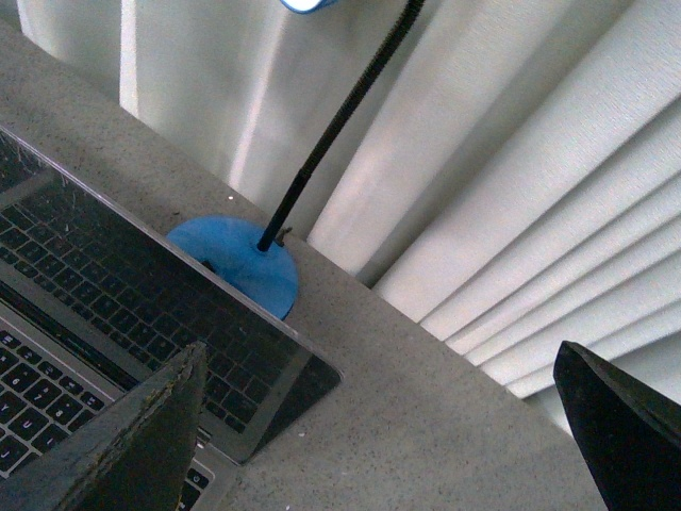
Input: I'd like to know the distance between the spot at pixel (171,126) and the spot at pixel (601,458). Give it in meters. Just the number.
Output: 0.529
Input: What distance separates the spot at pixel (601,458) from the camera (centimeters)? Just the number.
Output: 8.3
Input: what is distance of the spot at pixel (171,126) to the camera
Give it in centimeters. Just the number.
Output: 50.2
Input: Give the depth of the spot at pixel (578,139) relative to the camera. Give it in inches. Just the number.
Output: 11.2
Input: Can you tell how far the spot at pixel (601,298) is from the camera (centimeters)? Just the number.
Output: 36.0
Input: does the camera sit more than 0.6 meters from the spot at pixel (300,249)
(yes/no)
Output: no
